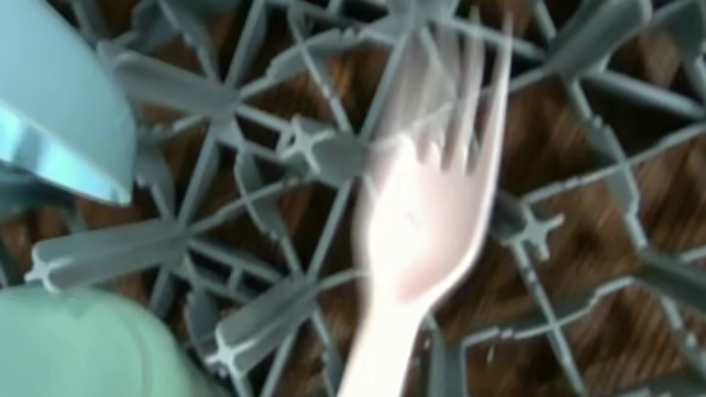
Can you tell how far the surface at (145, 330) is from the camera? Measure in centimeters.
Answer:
17.1 cm.
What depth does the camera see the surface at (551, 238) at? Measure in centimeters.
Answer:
21.2 cm.
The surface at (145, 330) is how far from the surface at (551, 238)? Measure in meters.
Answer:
0.136 m.
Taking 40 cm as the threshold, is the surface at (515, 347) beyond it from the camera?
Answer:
No.
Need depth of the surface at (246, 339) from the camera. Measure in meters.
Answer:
0.148 m.
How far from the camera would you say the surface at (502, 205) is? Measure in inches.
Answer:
7.9 in.
